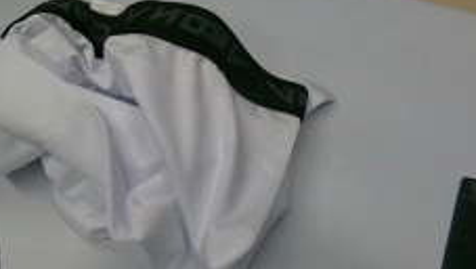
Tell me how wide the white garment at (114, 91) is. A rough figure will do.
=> Close to 19 cm.
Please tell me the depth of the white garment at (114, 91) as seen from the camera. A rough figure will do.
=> Close to 27 cm.
